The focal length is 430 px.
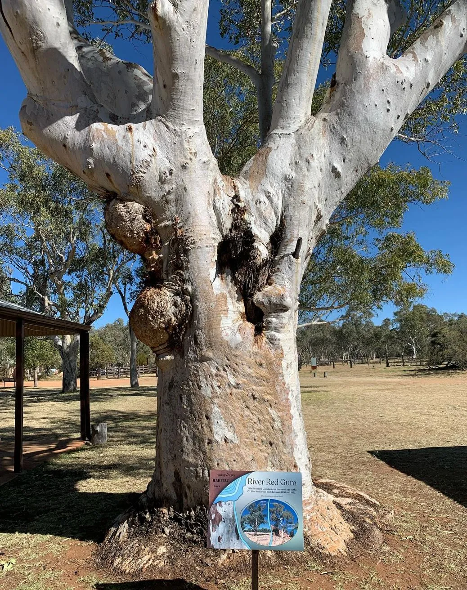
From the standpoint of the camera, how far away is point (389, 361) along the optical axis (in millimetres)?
44938

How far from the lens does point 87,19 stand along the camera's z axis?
22.1ft

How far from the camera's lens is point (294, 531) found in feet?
6.87

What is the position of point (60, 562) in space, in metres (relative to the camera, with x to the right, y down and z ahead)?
(-1.18, 1.83, 2.97)

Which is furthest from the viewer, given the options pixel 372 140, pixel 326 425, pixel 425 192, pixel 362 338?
pixel 362 338

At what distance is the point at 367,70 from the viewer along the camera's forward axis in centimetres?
347

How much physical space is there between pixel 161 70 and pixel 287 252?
160cm

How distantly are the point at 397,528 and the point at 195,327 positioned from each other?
228 centimetres

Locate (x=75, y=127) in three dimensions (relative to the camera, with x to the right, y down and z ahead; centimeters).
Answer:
(-114, -120, 312)

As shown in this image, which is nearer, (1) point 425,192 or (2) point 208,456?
(2) point 208,456

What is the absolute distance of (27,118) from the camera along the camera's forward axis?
10.5ft

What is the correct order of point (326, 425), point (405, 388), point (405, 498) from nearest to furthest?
1. point (405, 498)
2. point (326, 425)
3. point (405, 388)

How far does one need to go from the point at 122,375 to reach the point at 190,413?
39.6 meters

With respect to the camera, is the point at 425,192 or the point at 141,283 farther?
the point at 425,192

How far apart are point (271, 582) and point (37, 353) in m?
32.6

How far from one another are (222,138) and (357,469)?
8.87 meters

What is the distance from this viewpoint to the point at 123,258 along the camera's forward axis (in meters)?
20.6

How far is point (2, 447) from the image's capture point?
7.67m

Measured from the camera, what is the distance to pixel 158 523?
300cm

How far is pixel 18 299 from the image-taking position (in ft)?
67.8

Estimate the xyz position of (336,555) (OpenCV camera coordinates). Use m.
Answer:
(0.68, 1.71, 2.85)

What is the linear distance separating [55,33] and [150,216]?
143 centimetres

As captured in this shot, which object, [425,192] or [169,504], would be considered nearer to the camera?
[169,504]
